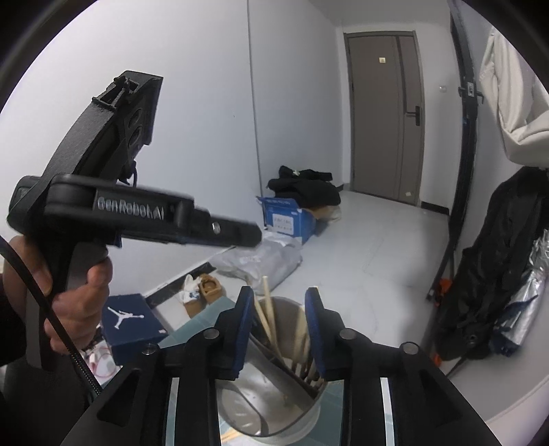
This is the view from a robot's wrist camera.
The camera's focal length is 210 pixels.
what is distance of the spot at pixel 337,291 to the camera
1015mm
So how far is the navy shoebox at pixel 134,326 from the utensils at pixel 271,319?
744mm
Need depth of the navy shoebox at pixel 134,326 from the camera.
616mm
